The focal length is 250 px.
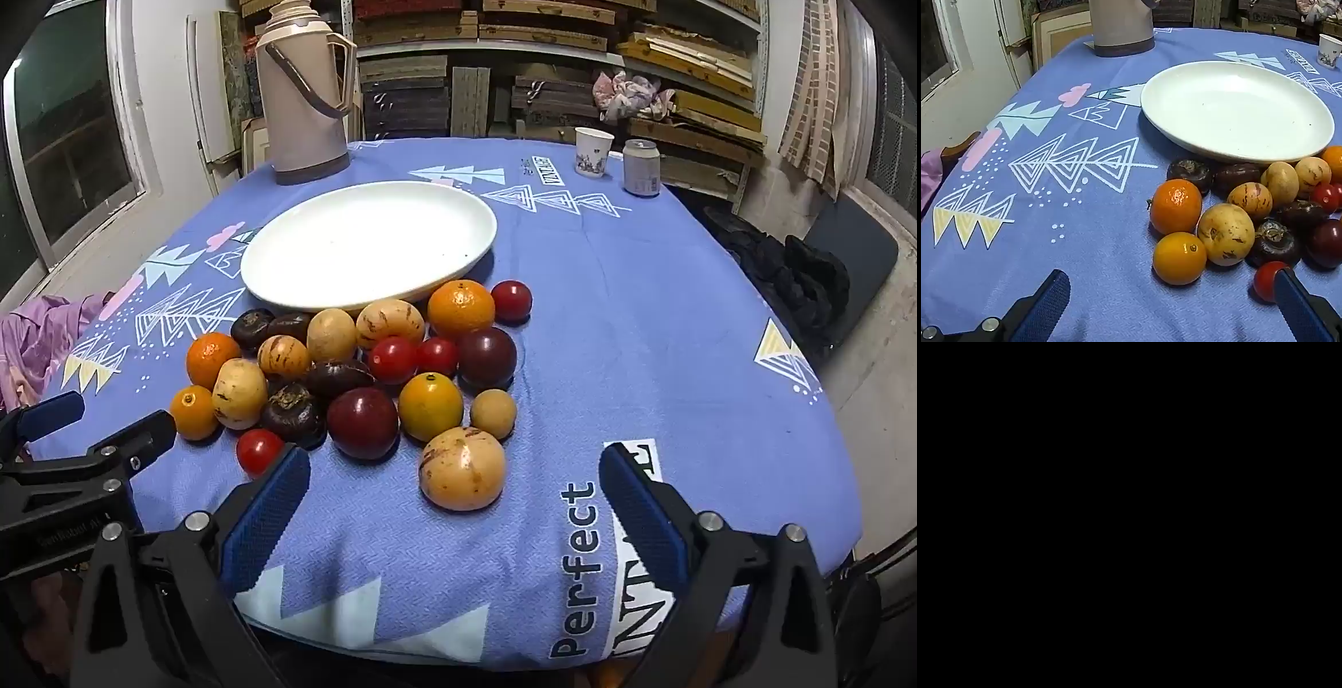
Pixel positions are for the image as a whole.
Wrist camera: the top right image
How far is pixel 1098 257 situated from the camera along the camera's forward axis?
7.82 inches

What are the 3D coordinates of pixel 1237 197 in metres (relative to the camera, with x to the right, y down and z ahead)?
(0.082, 0.020, 0.184)

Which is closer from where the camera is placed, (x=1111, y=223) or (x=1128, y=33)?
(x=1111, y=223)

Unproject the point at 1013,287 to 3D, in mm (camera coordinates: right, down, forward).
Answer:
(-106, 96, 185)

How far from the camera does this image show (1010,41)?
1.338 m

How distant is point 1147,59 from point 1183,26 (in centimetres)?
109.0

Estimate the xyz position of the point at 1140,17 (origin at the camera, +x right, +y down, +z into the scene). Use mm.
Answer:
(8, -364, 518)

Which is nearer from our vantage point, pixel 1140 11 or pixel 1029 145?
pixel 1029 145

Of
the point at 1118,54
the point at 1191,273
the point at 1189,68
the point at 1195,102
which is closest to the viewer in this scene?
the point at 1191,273

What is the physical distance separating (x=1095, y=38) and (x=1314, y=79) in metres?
0.523

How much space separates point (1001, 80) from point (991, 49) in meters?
0.219

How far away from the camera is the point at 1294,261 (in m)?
0.152

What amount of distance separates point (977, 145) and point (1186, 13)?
142.4 centimetres

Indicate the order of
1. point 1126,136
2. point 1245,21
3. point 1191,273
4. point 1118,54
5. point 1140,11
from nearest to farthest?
point 1191,273 < point 1126,136 < point 1140,11 < point 1118,54 < point 1245,21

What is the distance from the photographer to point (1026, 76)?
1.565 metres

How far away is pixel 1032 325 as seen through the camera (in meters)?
0.075

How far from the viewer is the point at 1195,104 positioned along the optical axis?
0.337 metres

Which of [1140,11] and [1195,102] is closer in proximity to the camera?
[1195,102]

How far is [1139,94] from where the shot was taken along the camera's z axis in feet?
1.306

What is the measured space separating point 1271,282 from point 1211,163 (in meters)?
0.138

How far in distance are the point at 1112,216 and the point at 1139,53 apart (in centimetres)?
47.4

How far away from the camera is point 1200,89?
0.369m

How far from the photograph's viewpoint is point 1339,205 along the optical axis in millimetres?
179
